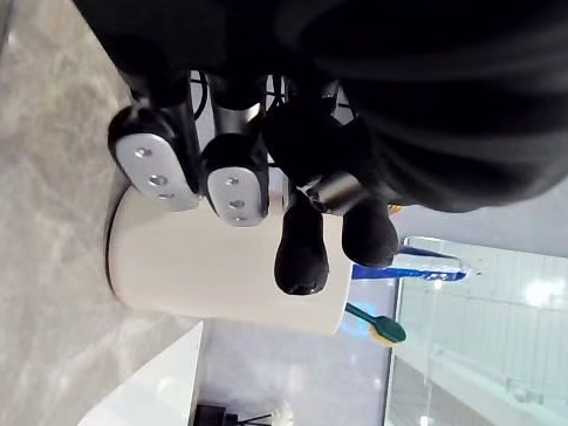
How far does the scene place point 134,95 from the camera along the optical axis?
8.2 cm

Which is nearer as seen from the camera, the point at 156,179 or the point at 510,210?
the point at 156,179

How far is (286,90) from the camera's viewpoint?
0.314 ft

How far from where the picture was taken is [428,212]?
0.563 m

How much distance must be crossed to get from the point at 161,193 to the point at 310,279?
0.169ft

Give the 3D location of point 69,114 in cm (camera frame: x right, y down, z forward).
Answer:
(-7.3, -3.4, 12.6)

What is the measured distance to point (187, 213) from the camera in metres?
0.160

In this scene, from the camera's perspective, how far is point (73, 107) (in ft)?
0.415

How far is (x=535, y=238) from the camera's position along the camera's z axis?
563mm

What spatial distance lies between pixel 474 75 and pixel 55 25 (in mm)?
121

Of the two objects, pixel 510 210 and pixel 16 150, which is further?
pixel 510 210

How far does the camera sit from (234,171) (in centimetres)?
9.1

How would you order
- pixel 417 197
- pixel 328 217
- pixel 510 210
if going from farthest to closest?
pixel 510 210
pixel 328 217
pixel 417 197

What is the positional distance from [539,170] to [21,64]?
12.6 centimetres

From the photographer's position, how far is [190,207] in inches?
4.58

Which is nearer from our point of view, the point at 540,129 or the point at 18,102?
the point at 540,129

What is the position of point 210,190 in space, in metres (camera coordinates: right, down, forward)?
(-0.020, -0.006, 0.100)

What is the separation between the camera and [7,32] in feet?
0.312

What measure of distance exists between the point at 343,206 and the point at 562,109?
0.161 ft

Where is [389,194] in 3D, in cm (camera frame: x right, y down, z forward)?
(2.4, -0.4, 7.9)

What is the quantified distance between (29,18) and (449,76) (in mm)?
112

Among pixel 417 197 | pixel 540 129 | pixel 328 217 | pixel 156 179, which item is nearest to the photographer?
pixel 540 129
